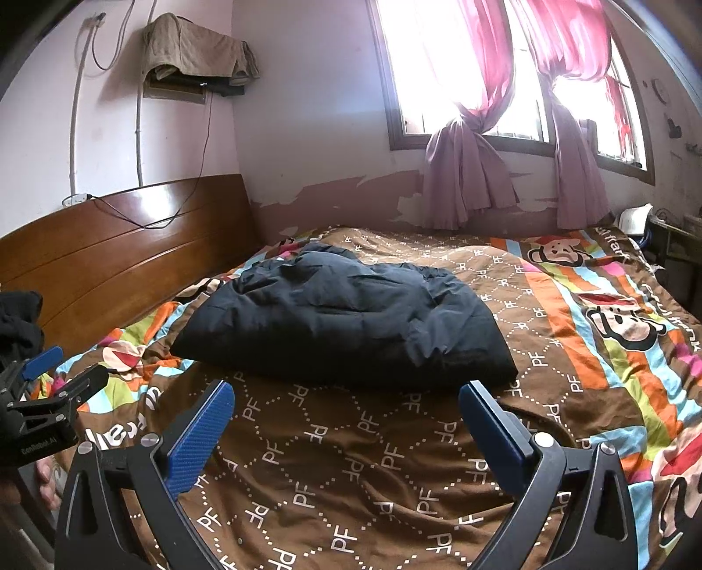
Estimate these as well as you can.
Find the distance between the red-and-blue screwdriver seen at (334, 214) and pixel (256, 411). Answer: Not in the image
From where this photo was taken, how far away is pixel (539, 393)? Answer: 27.7 cm
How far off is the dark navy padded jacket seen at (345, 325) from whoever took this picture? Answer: 35.2 cm
